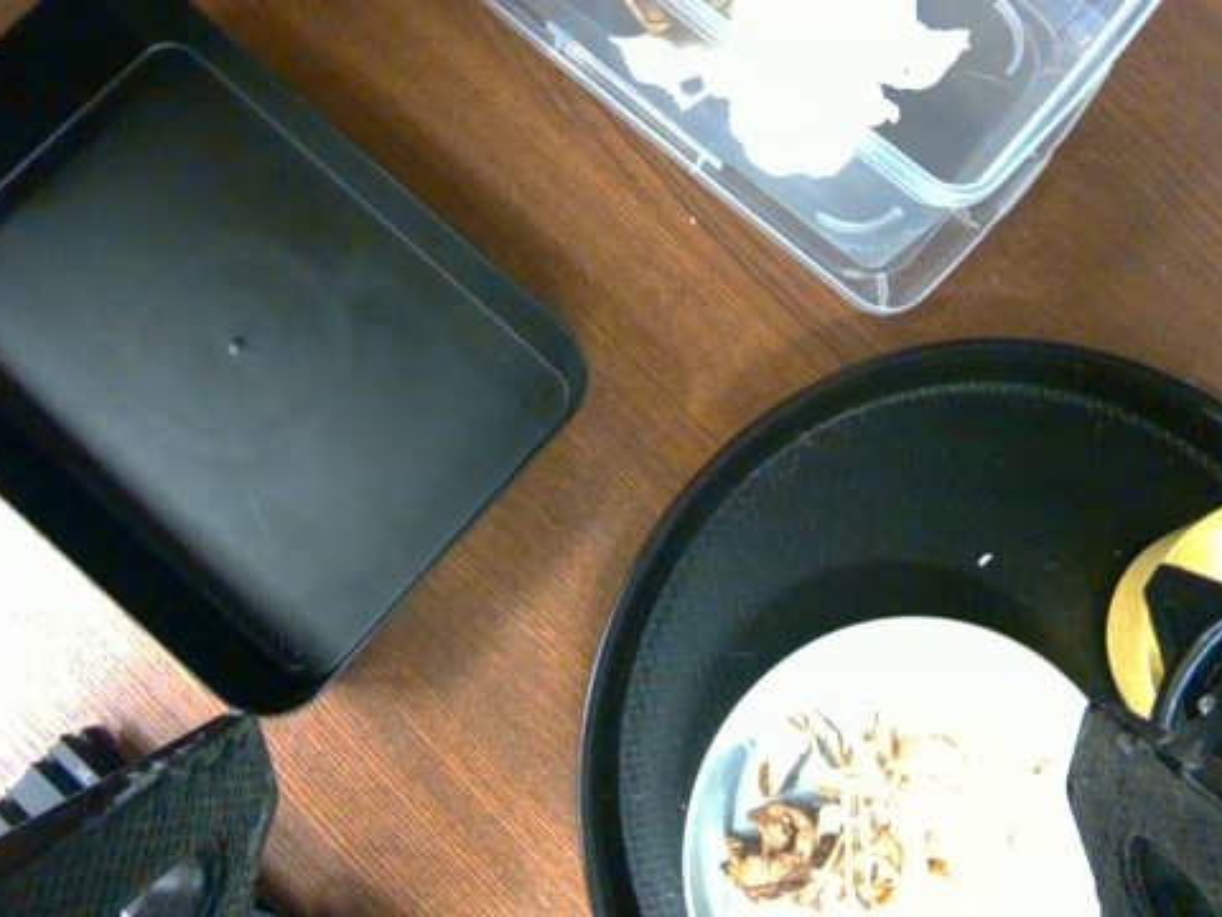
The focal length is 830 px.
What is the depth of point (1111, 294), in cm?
38.6
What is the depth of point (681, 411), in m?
0.363
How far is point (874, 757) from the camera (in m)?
0.338
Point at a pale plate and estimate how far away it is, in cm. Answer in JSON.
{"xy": [958, 683], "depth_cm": 34.6}
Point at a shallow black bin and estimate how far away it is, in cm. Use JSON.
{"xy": [199, 340], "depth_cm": 35.0}
